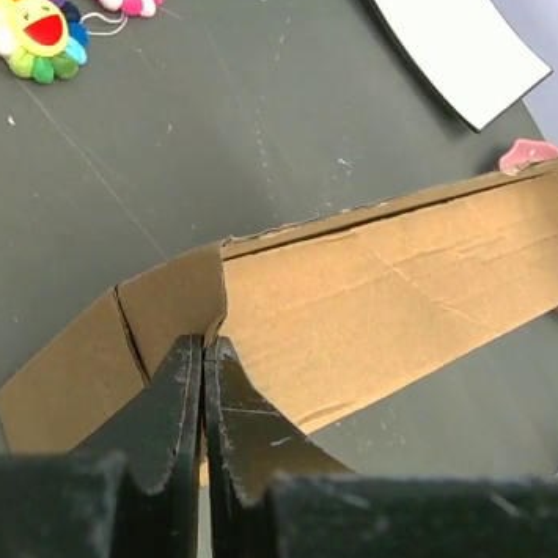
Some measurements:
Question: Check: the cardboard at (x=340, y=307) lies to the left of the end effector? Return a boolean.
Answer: False

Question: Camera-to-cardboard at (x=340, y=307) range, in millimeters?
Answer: Around 212 millimeters.

